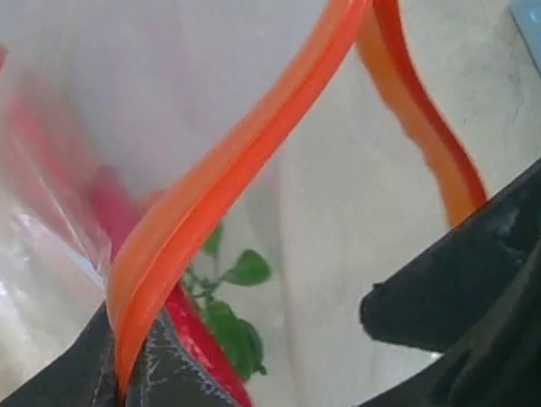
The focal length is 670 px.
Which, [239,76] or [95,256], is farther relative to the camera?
[239,76]

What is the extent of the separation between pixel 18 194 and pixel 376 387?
0.21m

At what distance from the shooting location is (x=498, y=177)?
14.89 inches

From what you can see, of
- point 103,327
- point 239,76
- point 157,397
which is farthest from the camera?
point 239,76

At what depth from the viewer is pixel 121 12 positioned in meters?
0.35

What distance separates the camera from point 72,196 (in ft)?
1.10

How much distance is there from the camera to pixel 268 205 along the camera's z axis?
0.36 meters

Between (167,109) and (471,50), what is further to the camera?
(471,50)

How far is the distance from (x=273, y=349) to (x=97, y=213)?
0.12 m

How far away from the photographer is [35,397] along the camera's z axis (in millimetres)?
84

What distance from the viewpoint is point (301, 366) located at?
354 millimetres

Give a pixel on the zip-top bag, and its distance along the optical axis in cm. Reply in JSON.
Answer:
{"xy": [127, 33], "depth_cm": 35.2}

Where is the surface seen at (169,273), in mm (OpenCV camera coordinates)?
(-19, 13, 125)

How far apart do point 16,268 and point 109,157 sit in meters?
0.08

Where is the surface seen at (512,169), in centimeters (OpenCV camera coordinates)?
(12.8, -1.9, 38.0)

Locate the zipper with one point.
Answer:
(273,102)

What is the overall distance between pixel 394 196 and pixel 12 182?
0.662ft

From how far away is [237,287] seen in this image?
13.85 inches

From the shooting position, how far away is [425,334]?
0.632 ft
